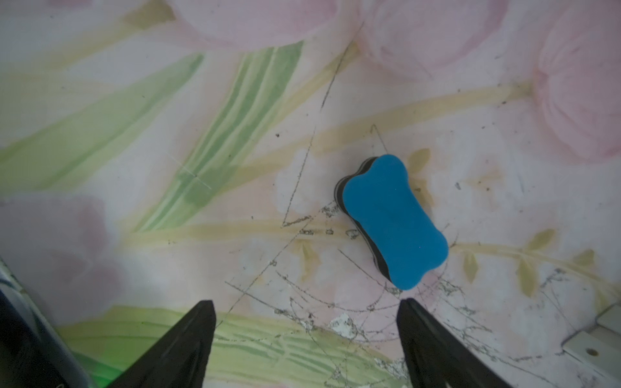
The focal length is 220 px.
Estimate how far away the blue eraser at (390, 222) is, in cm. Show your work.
Physical span ~ 3.5 cm
Edge pixels: (365, 239), (419, 204)
Span in the image = sqrt((419 - 365)**2 + (239 - 204)**2) = 64 px
Distance = focal length * physical span / span in the image = 220 * 3.5 / 64 = 12.0 cm
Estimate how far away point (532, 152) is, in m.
0.151
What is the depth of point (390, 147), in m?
0.136
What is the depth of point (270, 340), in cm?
13.6
